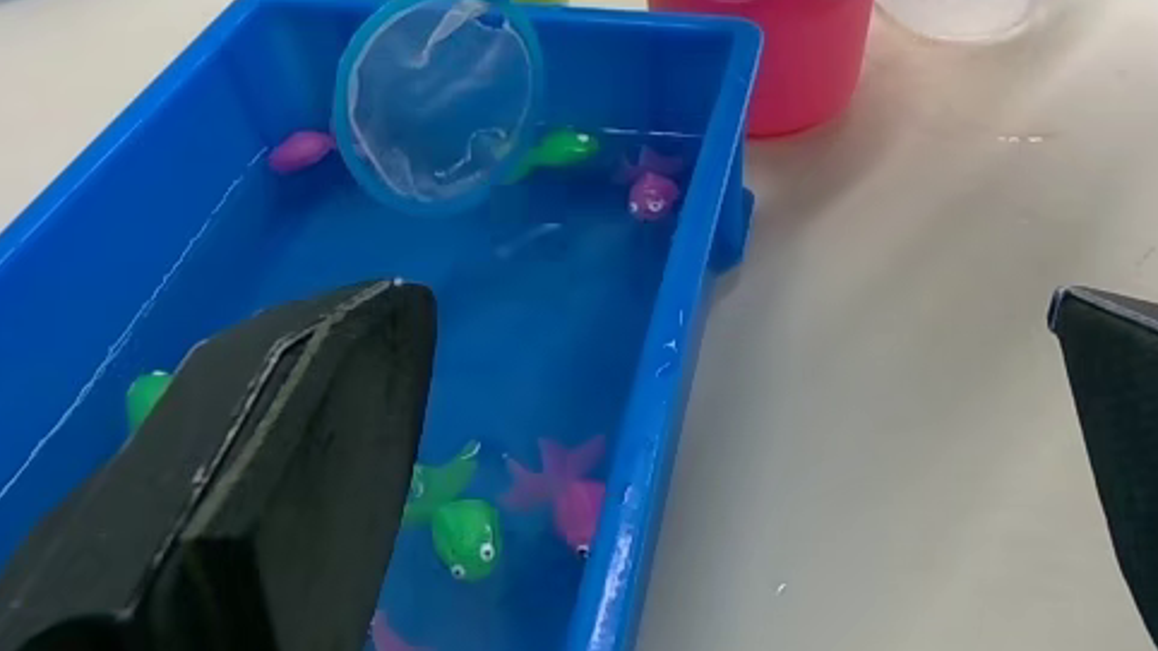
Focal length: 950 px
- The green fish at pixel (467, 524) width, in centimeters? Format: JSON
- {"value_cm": 1.7}
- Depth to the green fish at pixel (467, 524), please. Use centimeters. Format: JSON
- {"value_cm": 25.8}
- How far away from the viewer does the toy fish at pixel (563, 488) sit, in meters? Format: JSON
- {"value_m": 0.279}
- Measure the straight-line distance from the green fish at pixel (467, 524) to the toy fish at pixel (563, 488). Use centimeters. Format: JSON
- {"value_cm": 3.2}
